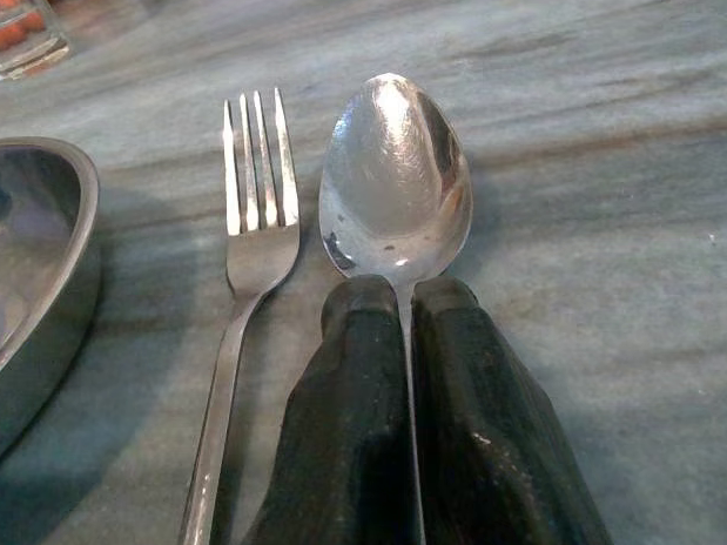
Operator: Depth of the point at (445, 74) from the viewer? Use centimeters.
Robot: 17.0
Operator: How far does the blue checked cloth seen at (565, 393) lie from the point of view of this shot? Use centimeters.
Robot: No blue checked cloth in this image.
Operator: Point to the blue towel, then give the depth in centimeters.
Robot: No blue towel in this image.
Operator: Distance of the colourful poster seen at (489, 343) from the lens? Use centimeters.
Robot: Can't see any colourful poster.
